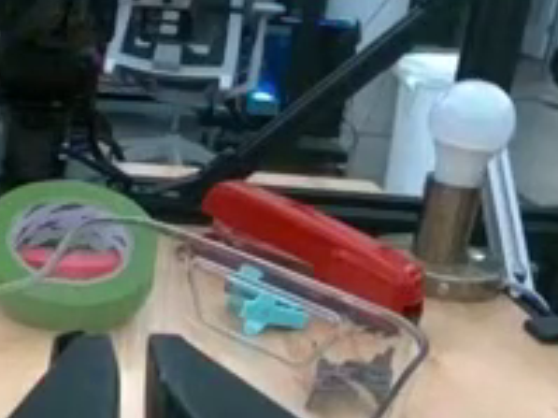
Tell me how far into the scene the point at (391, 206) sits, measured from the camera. Its depth is about 33.5 in.
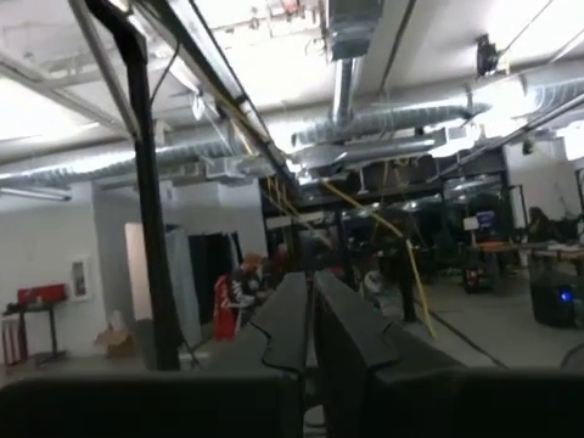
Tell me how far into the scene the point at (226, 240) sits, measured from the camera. Its depth is about 207.0 in.
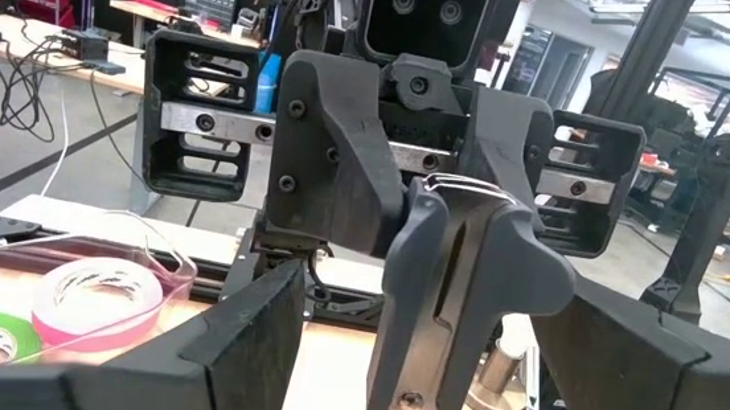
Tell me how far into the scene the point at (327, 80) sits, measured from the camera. Its depth is about 5.0 in.
